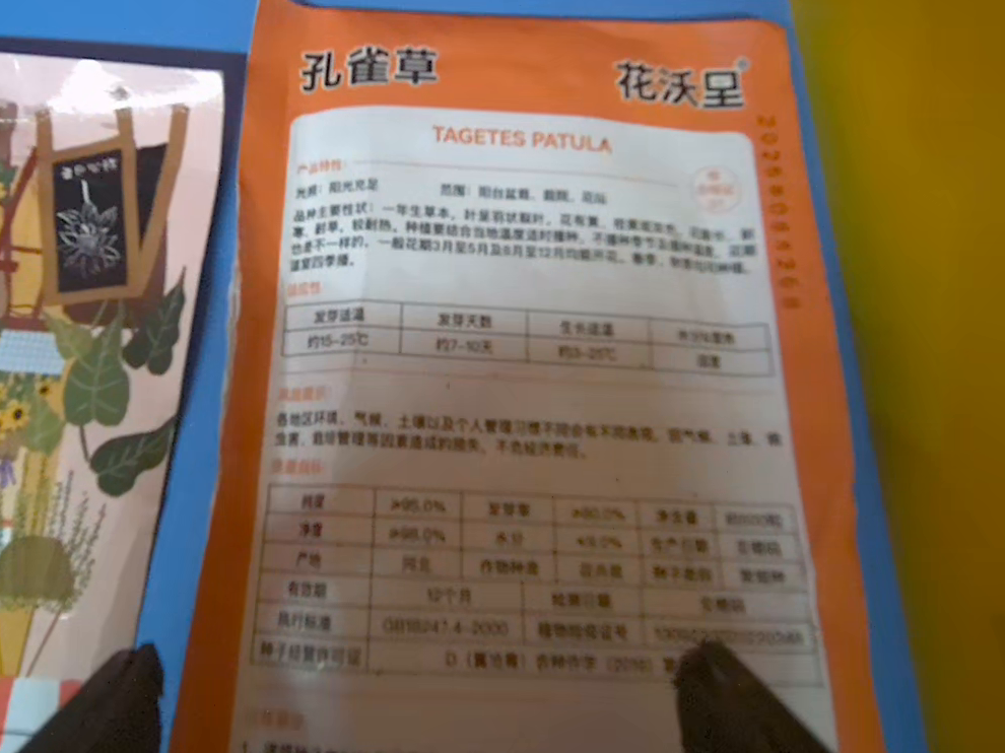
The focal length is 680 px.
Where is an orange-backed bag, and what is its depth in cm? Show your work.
Location: (539, 467)
Edge pixels: (224, 457), (851, 494)
Span in the image = sqrt((851 - 224)**2 + (494 - 457)**2) = 628 px
Physical span ~ 10.7 cm
Depth = focal length * physical span / span in the image = 680 * 10.7 / 628 = 11.6 cm
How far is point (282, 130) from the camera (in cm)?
13.3
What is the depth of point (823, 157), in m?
0.14
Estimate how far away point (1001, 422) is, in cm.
10.2
